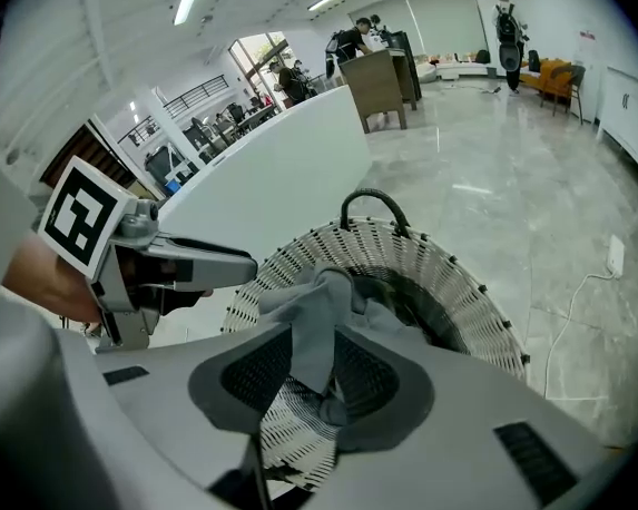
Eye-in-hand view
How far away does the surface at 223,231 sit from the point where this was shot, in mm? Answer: 485
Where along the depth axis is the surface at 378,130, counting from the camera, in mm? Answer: 1451
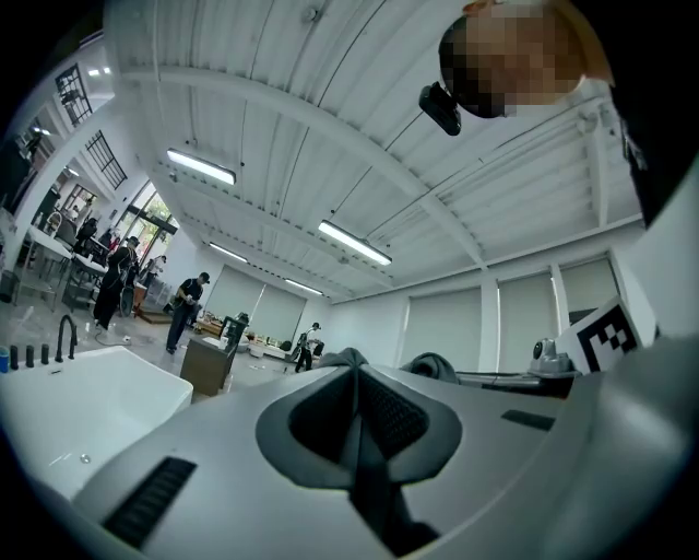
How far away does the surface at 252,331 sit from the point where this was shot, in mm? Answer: 4764
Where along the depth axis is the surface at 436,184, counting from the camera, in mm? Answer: 1478
